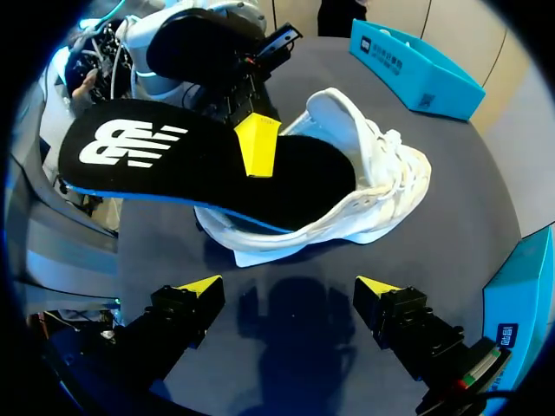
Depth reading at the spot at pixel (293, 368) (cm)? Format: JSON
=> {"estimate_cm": 16.2}
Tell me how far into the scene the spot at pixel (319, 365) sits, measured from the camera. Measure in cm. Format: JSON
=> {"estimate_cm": 16.2}
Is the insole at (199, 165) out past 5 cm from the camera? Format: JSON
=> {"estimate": true}
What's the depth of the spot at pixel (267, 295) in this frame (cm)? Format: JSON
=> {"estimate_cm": 19.7}
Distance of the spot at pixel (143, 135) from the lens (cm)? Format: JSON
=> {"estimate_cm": 6.2}
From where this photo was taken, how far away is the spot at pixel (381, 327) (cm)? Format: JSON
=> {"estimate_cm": 6.5}
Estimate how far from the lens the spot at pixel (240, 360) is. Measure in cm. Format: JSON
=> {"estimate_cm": 16.6}
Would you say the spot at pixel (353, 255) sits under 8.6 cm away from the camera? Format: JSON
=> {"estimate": false}
